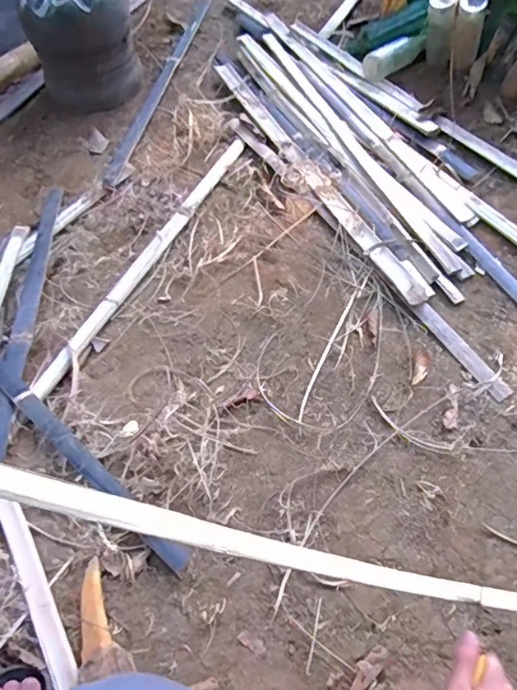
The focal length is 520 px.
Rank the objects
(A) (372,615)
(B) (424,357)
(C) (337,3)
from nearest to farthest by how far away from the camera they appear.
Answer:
(A) (372,615) < (B) (424,357) < (C) (337,3)

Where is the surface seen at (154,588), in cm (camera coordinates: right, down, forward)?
(-13.9, 32.6, 68.7)

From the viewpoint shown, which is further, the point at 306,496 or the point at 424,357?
the point at 424,357

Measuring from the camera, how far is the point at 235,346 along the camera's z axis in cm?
90.4

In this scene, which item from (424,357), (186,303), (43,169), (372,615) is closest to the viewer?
(372,615)

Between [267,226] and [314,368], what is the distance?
35.8 centimetres

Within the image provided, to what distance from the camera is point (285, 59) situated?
4.568 feet

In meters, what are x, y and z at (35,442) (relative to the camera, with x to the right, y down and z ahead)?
(-0.343, 0.153, 0.815)

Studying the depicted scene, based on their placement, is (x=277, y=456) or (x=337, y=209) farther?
(x=337, y=209)

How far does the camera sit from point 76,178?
1210 millimetres

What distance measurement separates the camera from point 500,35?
1.23 metres

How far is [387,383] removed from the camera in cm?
85.5

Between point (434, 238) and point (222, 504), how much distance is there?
2.109ft

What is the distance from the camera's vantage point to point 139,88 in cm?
136.5

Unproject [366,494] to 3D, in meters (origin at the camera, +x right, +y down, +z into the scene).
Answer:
(0.158, 0.220, 0.746)

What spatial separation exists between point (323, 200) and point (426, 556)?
2.342ft

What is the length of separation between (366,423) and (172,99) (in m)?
0.99

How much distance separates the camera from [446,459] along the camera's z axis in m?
0.77

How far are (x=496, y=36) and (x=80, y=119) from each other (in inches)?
39.81

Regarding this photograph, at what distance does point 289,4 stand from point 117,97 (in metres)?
0.69

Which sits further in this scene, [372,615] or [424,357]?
[424,357]

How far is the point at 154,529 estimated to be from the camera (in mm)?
359

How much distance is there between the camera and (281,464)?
30.73 inches
